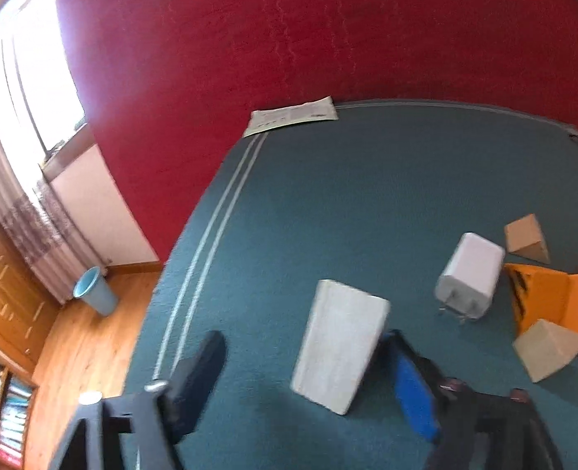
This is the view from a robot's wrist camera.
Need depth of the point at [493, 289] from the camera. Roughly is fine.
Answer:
~0.10 m.
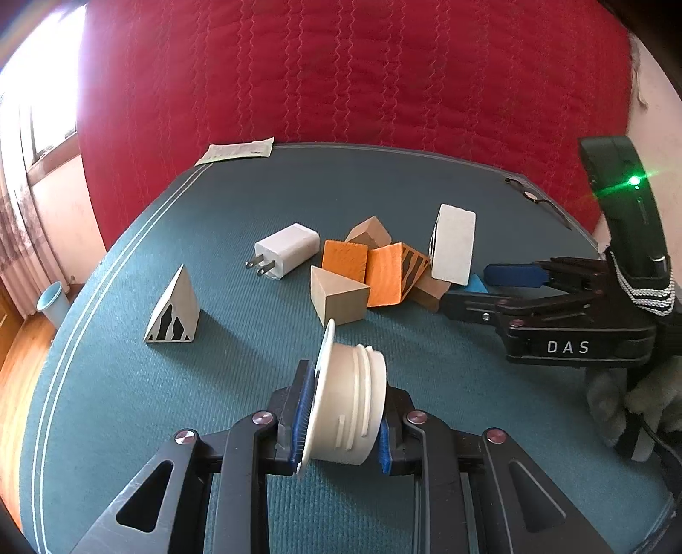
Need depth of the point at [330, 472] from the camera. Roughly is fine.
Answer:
~0.10 m.
